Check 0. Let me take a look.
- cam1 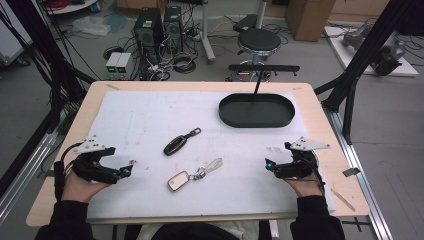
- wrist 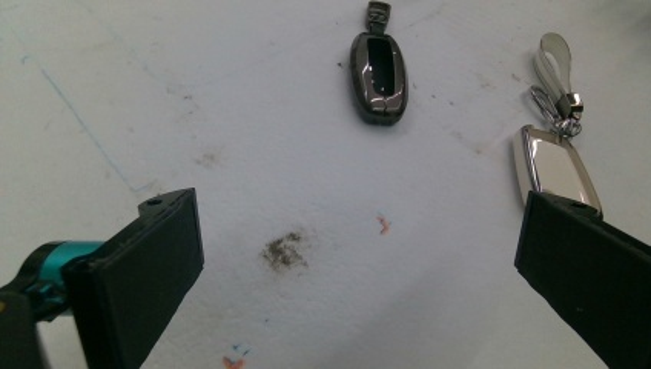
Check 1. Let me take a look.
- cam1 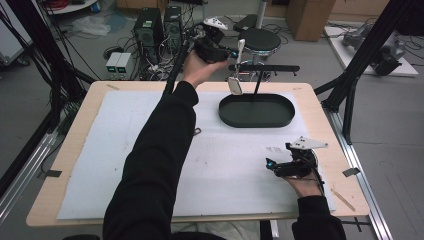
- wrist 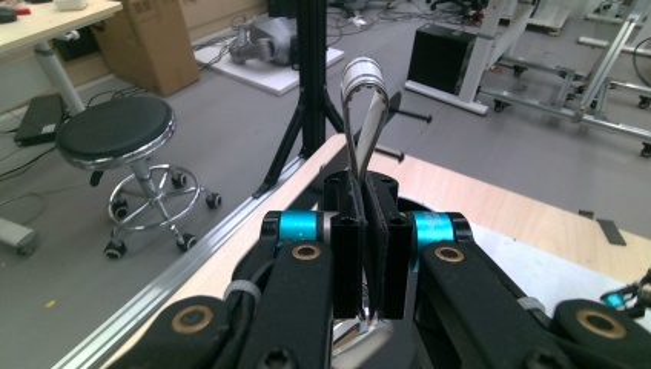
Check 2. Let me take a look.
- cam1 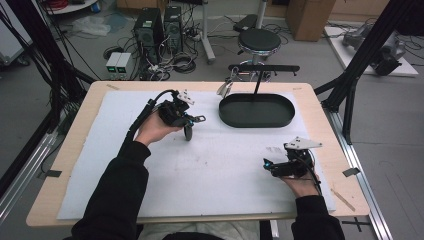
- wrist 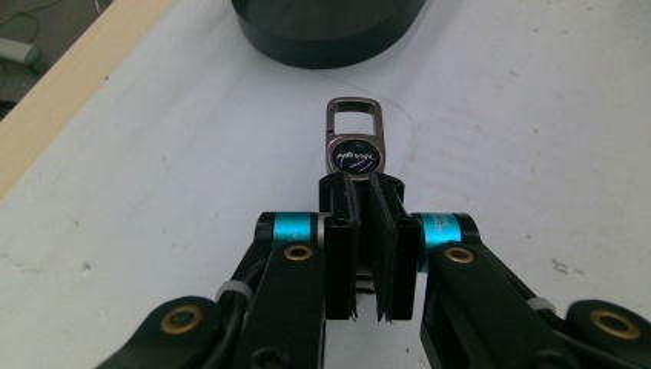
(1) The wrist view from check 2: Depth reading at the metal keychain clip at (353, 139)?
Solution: Approximately 15.2 cm.
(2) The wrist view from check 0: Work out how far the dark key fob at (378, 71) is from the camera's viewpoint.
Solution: Approximately 23.0 cm.
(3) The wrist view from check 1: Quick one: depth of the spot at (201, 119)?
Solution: Approximately 182.7 cm.
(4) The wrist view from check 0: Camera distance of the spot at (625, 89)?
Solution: Approximately 28.1 cm.
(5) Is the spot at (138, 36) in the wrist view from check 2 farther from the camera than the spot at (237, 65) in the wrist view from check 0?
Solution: Yep.
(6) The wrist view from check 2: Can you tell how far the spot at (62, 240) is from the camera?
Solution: Approximately 21.8 cm.
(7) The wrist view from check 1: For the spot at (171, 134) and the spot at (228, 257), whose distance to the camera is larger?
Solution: The spot at (171, 134).
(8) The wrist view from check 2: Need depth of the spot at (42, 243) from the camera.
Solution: Approximately 21.9 cm.
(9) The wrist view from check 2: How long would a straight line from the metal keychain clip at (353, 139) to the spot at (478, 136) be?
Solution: Approximately 10.6 cm.
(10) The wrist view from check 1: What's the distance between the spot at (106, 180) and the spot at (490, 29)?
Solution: Approximately 192.9 cm.
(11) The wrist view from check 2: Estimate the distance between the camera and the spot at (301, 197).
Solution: Approximately 21.1 cm.
